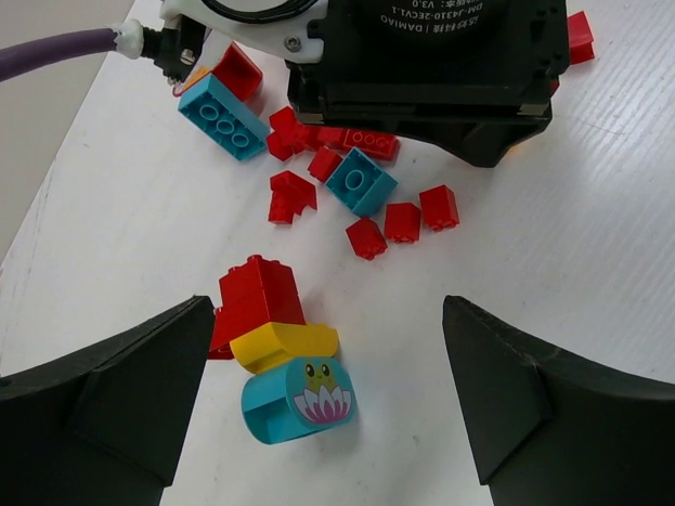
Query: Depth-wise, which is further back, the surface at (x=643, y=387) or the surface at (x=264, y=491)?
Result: the surface at (x=264, y=491)
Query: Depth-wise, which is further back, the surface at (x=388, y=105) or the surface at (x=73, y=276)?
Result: the surface at (x=73, y=276)
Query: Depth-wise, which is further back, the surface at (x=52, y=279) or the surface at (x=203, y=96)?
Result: the surface at (x=52, y=279)
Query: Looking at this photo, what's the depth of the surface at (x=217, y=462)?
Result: roughly 30.1 cm
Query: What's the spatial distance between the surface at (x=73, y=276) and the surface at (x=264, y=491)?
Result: roughly 34.2 cm
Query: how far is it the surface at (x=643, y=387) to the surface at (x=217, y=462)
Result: roughly 30.0 cm
